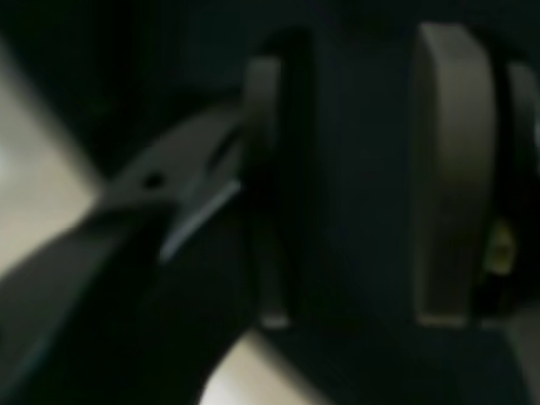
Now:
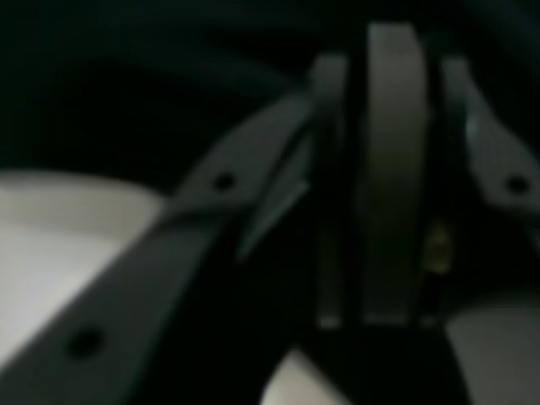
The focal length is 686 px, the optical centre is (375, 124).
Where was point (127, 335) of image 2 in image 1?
on the gripper
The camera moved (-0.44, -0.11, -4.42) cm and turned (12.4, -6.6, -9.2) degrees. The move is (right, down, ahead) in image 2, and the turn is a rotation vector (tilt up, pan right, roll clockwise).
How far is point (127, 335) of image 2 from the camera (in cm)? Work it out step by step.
Same point in image 1: it moves with the camera, so can't triangulate
Estimated depth ~ 6.3 cm
